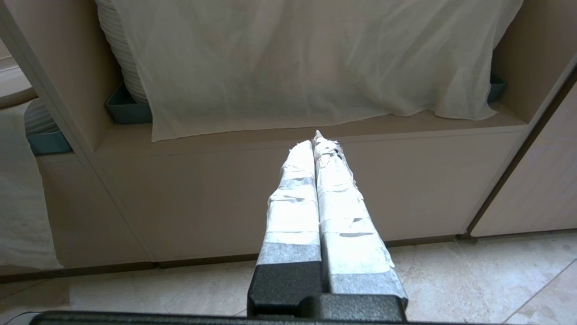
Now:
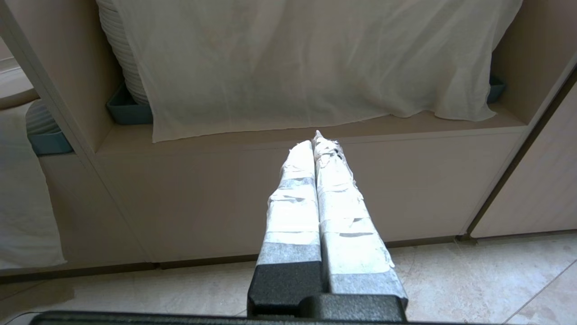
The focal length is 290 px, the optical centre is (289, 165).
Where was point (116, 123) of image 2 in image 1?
[115, 123]
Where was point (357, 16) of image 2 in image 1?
[357, 14]
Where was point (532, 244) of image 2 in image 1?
[532, 243]
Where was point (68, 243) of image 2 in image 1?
[68, 243]
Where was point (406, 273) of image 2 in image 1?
[406, 272]
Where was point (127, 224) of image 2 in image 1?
[127, 224]
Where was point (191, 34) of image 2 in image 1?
[191, 33]
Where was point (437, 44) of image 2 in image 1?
[437, 43]
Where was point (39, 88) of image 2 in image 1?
[38, 87]
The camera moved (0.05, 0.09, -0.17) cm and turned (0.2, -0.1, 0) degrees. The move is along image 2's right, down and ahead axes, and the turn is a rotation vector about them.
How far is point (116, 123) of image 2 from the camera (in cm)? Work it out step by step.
Same point in image 1: (115, 123)
Lens distortion: small
Corrected for the turn = (115, 123) rotated by (-0.2, 0.1, 0) degrees = (116, 124)
Shift in y = 124 - 123 = 1 px, too small to triangulate
Estimated depth: about 58.1 cm
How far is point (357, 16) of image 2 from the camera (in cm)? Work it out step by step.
Same point in image 1: (357, 14)
Lens distortion: small
Corrected for the turn = (357, 14) rotated by (-0.2, 0.1, 0) degrees = (357, 15)
Shift in y = 15 - 16 = -1 px, too small to triangulate
Estimated depth: about 49.3 cm
